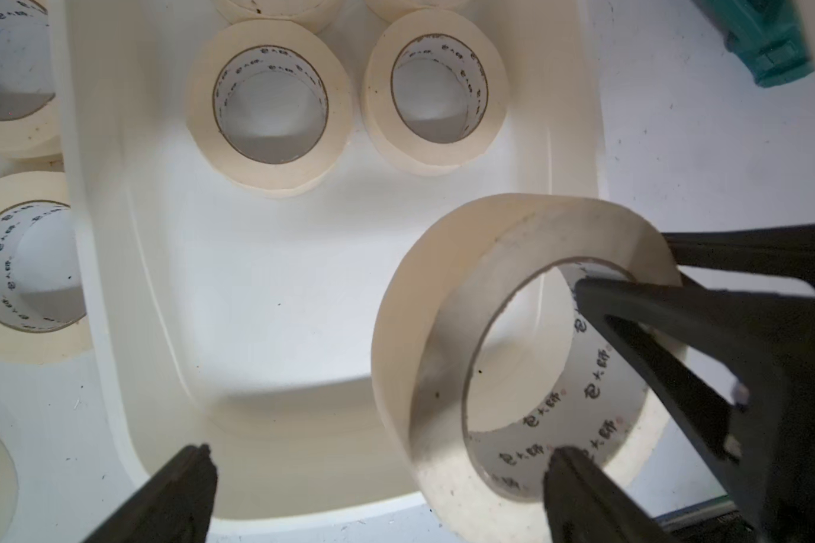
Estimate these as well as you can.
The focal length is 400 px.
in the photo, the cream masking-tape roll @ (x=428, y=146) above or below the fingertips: Above
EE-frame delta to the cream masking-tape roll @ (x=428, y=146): Right 3.6 centimeters / up 1.2 centimeters / forward 24.0 centimeters
